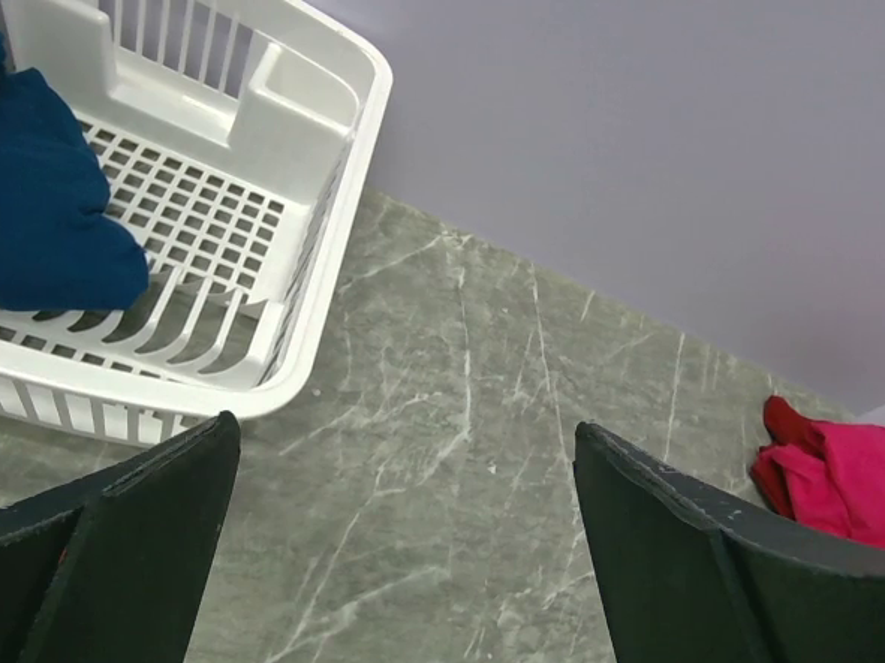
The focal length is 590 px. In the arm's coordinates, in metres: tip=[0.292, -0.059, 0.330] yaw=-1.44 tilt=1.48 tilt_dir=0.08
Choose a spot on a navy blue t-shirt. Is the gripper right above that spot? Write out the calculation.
Navy blue t-shirt: at (18, 187)
Spot straight below the gripper: (206, 626)
Gap right in the picture ≈ -0.187 m
Gap up in the picture ≈ 0.238 m
Picture right, in the arm's axes = (cos(yaw), sin(yaw)) = (cos(-1.44), sin(-1.44)) = (0.130, -0.991)
Picture up, in the arm's axes = (-sin(yaw), cos(yaw)) = (0.991, 0.130)
Move = gap right × picture right + gap up × picture up = -0.187 × (0.130, -0.991) + 0.238 × (0.991, 0.130) = (0.212, 0.216) m
Goal = tip + move = (0.292, -0.059) + (0.212, 0.216) = (0.504, 0.157) m
Length of the move = √(0.212² + 0.216²) = 0.303 m
Lined up (within 0.02 m)? 0.303 ≥ 0.02, so no
